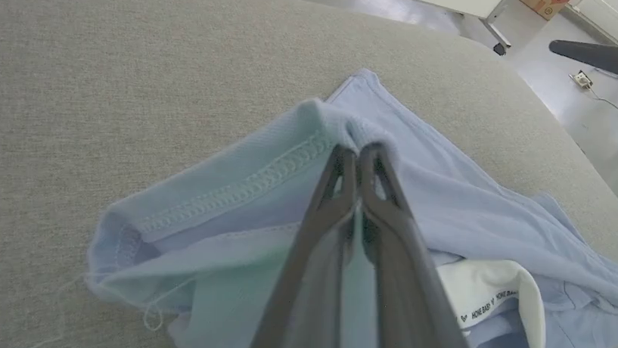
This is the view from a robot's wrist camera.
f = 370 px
Could you estimate how far the garment near (224, 201) is from the camera?
[a] 138 mm
[b] 87 mm
[c] 35 mm
[d] 55 mm
[a]
how far behind the spot at (285, 135), depth-wise, is the spot at (213, 147)?
[a] 149 mm
[b] 70 mm
[a]
Where along the depth axis is the spot at (309, 256), counting from the camera?
[a] 72 mm
[b] 114 mm
[a]
Work out how far the garment near (224, 201) is from the spot at (518, 99).
[a] 579 mm
[b] 1125 mm
[a]
The spot at (328, 269) or the spot at (223, 51): which one is nearer the camera?
[a] the spot at (223, 51)
[b] the spot at (328, 269)
[b]
